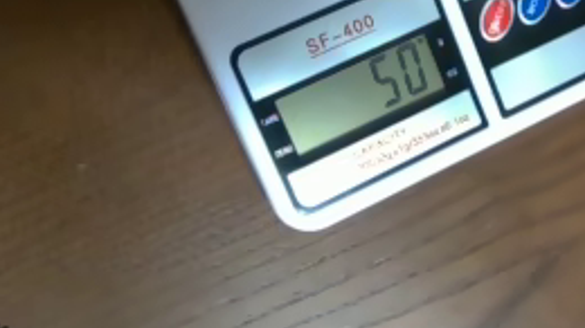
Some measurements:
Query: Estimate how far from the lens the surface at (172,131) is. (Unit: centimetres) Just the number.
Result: 23.5
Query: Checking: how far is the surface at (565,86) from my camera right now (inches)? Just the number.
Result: 9.3
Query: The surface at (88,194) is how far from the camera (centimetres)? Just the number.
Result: 23.3
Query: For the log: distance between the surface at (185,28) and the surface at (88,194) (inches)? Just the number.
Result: 2.3
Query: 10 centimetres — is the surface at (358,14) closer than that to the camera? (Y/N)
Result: N
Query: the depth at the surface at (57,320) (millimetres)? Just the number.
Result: 234
